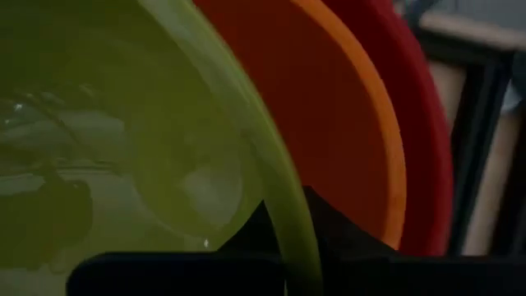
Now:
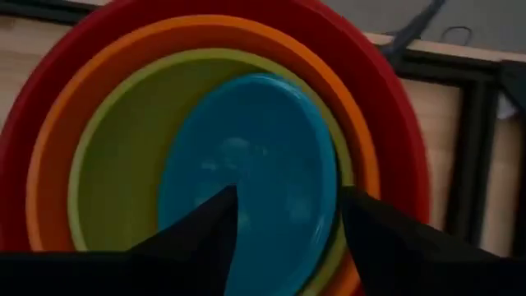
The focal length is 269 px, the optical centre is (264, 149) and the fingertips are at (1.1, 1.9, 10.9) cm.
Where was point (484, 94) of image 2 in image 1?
[491, 84]
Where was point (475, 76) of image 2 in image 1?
[484, 61]
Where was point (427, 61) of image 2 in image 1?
[435, 38]
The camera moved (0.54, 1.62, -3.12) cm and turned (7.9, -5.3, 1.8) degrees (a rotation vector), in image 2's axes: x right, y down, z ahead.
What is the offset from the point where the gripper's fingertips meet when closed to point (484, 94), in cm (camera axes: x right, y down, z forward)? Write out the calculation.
Same point in image 1: (491, 84)
Lens distortion: small
Without the rotation = (491, 84) rotated by (-7.9, 5.3, -1.8) degrees = (528, 110)
Shift in x = 528 - 484 = 44 px
Pixels from centre = 528 - 264 = 264 px
Depth = (focal length · move right - pixels from centre · move ahead) / shift = (269 · 0.54 - 264 · (-3.12)) / 44 = (145.26 - (-823.68)) / 44 = 968.94 / 44 = 22.0 cm
Right of the camera ≈ 18.3 cm
Down from the camera ≈ -4.5 cm
Offset = (right, down, depth) - fingertips = (18.3, -4.5, 22.0) - (1.1, 1.9, 10.9) = (17.2, -6.4, 11.1) cm
Between the fingers? no
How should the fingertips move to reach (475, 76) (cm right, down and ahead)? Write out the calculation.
Same point in image 1: (484, 61)
Lens distortion: small
Without the rotation = (484, 61) rotated by (-7.9, 5.3, -1.8) degrees = (517, 88)
Shift in x = 517 - 475 = 42 px
Pixels from centre = 517 - 264 = 253 px
Depth = (focal length · move right - pixels from centre · move ahead) / shift = (269 · 0.54 - 253 · (-3.12)) / 42 = (145.26 - (-789.36)) / 42 = 934.62 / 42 = 22.3 cm
Right of the camera ≈ 17.8 cm
Down from the camera ≈ -6.1 cm
Offset = (right, down, depth) - fingertips = (17.8, -6.1, 22.3) - (1.1, 1.9, 10.9) = (16.7, -8.0, 11.4) cm
Between the fingers? no
